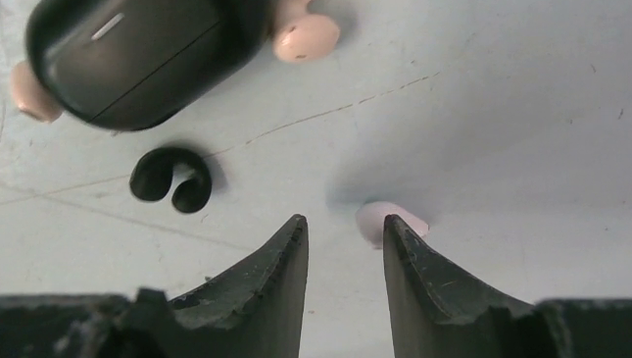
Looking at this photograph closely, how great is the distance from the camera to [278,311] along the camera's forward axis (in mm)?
102

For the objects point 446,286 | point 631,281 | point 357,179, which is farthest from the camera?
point 631,281

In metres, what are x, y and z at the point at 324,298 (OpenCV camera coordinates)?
(0.005, 0.058, 0.207)

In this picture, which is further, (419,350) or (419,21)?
(419,21)

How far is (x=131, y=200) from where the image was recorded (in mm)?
166

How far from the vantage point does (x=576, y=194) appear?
15.8 centimetres

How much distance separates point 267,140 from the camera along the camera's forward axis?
0.145 m

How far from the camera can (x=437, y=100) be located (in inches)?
5.21

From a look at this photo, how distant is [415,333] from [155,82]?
0.085 m

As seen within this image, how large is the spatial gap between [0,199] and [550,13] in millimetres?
200

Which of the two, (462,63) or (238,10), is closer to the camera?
(238,10)

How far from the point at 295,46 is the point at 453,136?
6.5 cm

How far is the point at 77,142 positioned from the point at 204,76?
69 millimetres

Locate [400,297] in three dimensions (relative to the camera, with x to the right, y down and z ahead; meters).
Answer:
(0.023, 0.032, 0.114)

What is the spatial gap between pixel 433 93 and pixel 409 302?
2.61 inches

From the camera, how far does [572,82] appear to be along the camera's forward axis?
0.415 feet

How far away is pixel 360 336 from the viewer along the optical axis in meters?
0.231

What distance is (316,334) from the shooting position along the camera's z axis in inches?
9.08

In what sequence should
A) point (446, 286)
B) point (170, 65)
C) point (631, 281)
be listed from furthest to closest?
point (631, 281) → point (170, 65) → point (446, 286)

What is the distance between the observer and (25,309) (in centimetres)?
3.7

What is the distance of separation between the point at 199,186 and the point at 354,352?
0.148 meters

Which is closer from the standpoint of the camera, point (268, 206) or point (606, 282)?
point (268, 206)

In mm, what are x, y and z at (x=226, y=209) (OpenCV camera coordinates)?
(-34, 12, 167)
